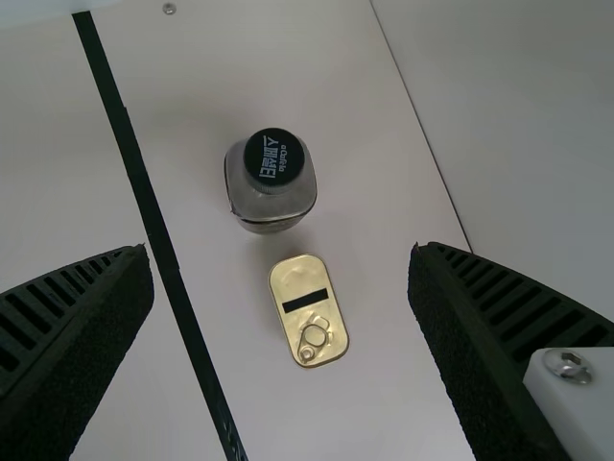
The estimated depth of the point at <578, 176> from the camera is 27 centimeters.
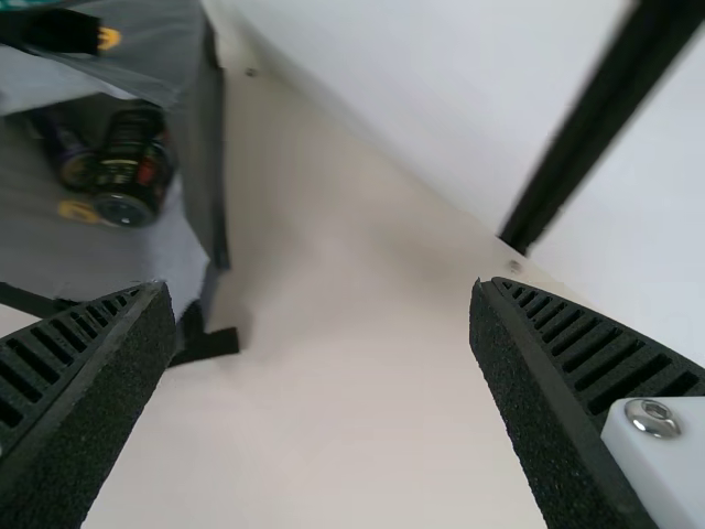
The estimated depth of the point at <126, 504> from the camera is 36 centimeters.
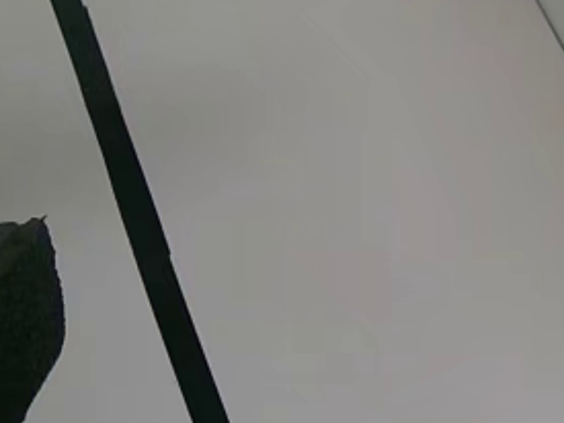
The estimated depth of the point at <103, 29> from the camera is 53 centimeters.
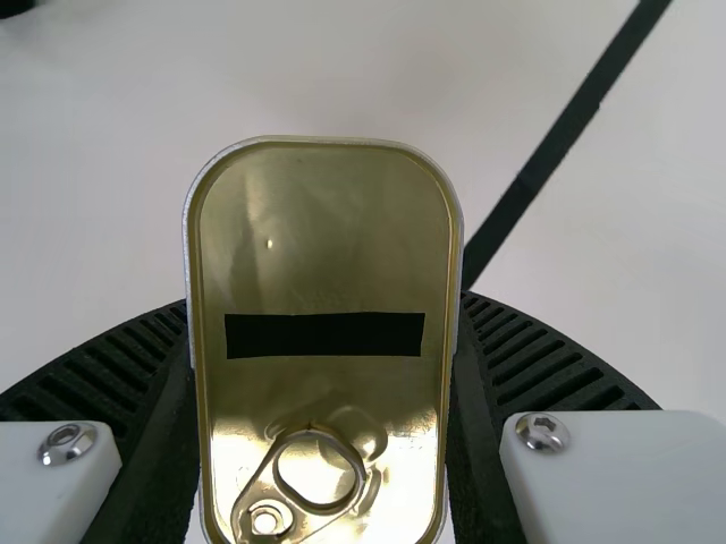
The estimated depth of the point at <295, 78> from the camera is 28 centimeters.
